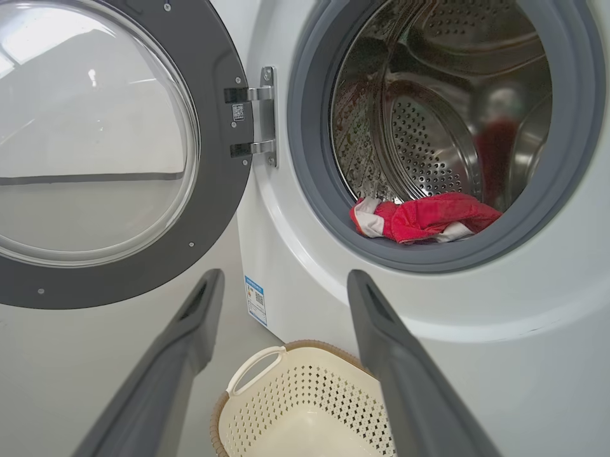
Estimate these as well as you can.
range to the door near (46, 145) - 12.5 in.
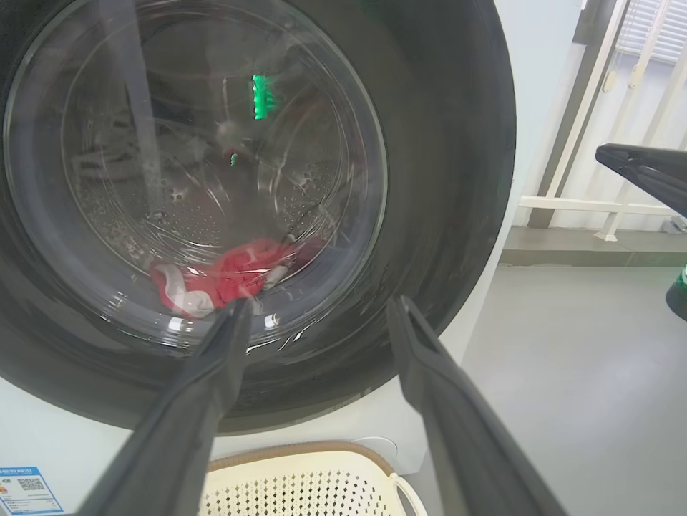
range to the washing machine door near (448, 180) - 11.0 in.
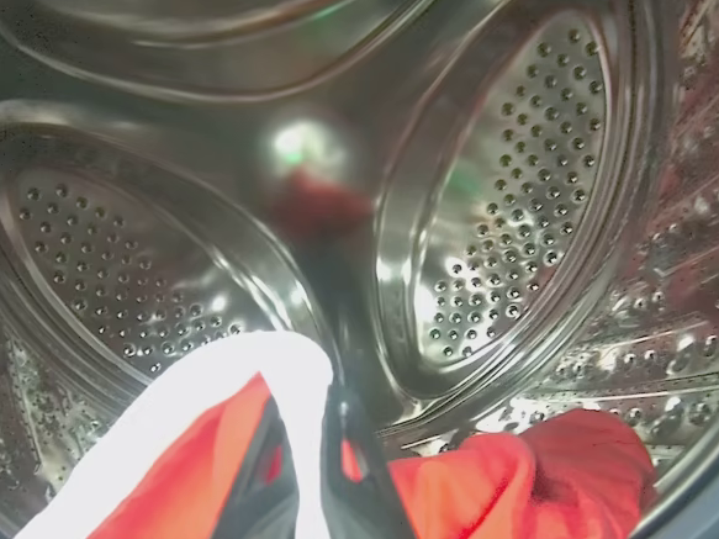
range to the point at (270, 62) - 15.5 in.
